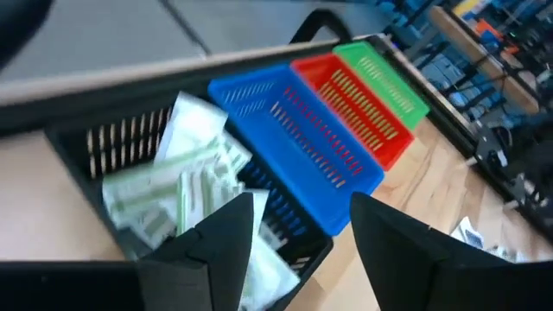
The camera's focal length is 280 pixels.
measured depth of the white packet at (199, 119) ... 20.4 centimetres.
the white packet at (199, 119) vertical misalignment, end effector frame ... 1.2 centimetres up.
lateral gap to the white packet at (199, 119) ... 6.8 centimetres to the left.
